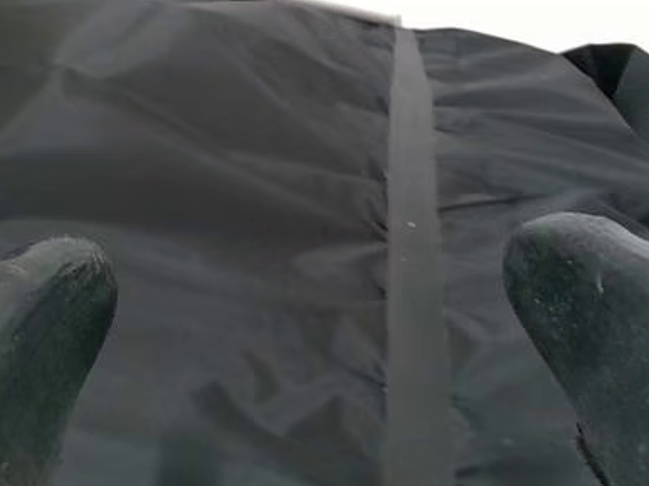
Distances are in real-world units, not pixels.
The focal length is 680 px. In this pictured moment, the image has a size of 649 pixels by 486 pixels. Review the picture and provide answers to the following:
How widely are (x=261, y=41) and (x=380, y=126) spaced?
0.09 meters

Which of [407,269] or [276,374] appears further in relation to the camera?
[407,269]

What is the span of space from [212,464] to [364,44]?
343 millimetres

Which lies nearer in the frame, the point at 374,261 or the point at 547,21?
the point at 374,261

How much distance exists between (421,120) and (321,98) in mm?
53

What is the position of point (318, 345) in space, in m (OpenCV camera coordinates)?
(-0.002, 0.029, 0.196)

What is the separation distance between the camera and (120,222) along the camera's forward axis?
0.21m

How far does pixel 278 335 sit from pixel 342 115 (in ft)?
0.54

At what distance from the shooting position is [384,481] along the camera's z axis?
0.16 meters

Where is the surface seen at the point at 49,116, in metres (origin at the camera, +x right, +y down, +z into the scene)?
(-0.109, -0.050, 0.254)

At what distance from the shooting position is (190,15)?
0.36 meters

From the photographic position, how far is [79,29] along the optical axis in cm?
32.8

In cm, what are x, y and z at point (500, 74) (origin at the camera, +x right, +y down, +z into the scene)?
(11.4, -11.0, 44.7)

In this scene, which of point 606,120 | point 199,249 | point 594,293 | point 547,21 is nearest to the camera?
point 594,293

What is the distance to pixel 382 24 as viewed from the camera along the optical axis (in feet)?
1.68

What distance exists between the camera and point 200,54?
330 mm

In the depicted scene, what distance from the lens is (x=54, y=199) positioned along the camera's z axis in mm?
214

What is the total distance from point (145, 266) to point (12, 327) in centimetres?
13.4

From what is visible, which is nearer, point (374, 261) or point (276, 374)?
point (276, 374)

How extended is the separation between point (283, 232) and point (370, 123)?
11.8 cm

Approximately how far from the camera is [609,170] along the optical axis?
32.8cm

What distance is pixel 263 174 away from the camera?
262 mm

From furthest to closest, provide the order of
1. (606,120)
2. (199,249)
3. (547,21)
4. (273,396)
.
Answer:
(547,21) > (606,120) > (199,249) > (273,396)
